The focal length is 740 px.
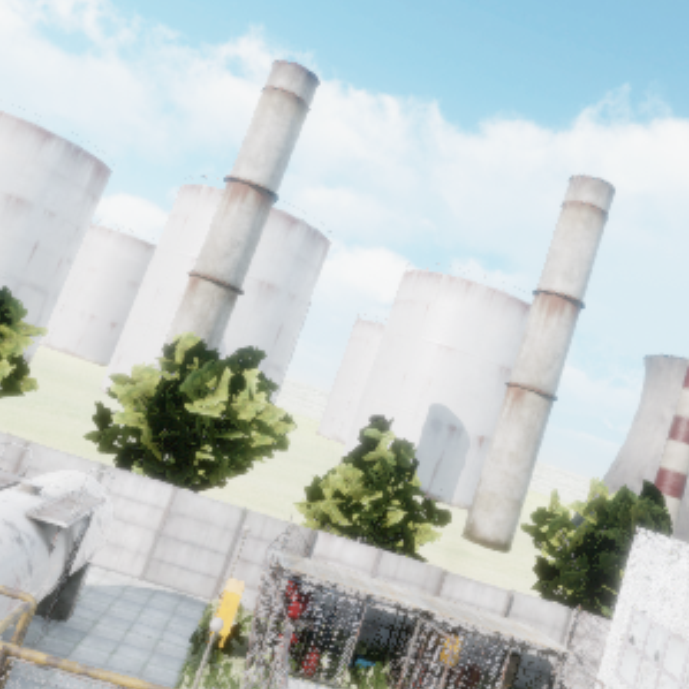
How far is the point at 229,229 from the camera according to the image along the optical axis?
3052 inches

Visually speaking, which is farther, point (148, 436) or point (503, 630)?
point (148, 436)

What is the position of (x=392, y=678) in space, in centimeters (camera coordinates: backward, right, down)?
(-2797, 198, 1231)

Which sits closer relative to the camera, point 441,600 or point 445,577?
point 441,600

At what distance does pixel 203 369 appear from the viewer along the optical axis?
112ft

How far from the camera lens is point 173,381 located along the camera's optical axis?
113 ft

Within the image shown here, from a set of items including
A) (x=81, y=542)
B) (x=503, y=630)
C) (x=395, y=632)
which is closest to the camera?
(x=81, y=542)

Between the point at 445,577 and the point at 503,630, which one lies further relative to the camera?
the point at 445,577

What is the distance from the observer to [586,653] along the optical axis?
103 ft

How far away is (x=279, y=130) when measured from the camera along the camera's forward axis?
78653 millimetres

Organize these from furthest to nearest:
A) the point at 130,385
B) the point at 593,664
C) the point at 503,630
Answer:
the point at 130,385 → the point at 593,664 → the point at 503,630

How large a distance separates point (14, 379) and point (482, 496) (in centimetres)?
5494

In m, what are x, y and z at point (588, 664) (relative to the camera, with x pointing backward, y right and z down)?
(-31.51, 10.65, 13.73)

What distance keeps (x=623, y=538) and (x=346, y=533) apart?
13.0 m

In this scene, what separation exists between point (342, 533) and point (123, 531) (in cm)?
882

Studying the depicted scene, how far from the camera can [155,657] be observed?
23510mm

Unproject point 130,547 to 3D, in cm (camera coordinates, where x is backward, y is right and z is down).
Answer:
(-3068, -819, 792)

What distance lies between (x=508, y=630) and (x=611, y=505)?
11.3 meters

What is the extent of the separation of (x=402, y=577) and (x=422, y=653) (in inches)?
199

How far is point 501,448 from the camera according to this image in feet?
255

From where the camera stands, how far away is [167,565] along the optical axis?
30691 millimetres

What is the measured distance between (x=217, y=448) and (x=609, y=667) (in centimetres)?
1837

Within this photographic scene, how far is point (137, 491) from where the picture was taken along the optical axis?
30.8 m
